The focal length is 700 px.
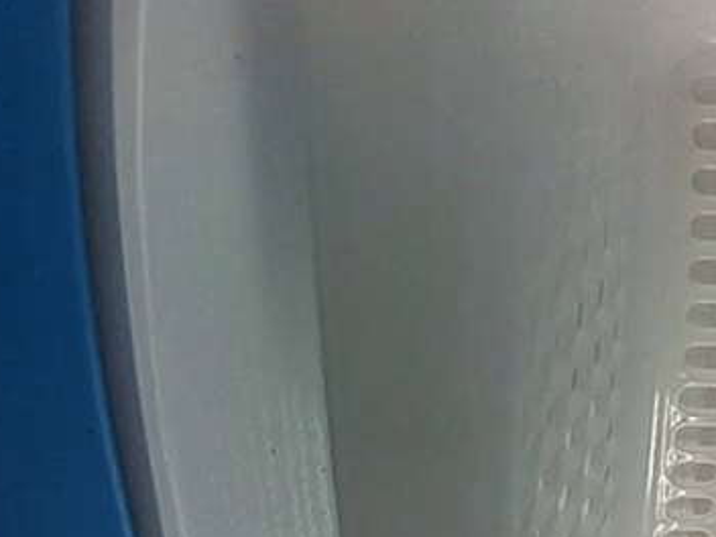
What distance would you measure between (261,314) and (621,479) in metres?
0.093

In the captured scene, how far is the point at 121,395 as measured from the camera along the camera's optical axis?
16.4 cm

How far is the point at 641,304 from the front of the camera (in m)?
0.146

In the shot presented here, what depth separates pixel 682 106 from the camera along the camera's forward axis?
0.443 feet

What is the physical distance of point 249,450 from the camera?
16.3cm

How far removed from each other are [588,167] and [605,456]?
0.222 ft

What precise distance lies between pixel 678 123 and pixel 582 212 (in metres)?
0.029

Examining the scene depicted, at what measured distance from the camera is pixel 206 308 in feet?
0.509

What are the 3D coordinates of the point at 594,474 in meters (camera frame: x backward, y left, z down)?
(-0.154, -0.056, 0.049)

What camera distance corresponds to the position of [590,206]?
0.468 feet

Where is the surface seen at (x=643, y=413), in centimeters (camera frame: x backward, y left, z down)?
(-15.0, -6.6, 3.4)

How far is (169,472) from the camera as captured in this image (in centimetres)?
16.8

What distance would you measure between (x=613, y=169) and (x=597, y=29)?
0.030 metres

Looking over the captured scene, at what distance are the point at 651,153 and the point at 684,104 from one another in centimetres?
1.3

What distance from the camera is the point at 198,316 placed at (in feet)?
0.512

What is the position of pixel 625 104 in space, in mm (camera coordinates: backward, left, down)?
(-136, -55, -35)

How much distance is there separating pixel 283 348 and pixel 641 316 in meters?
0.080

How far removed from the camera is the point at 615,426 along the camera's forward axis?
15.2 centimetres
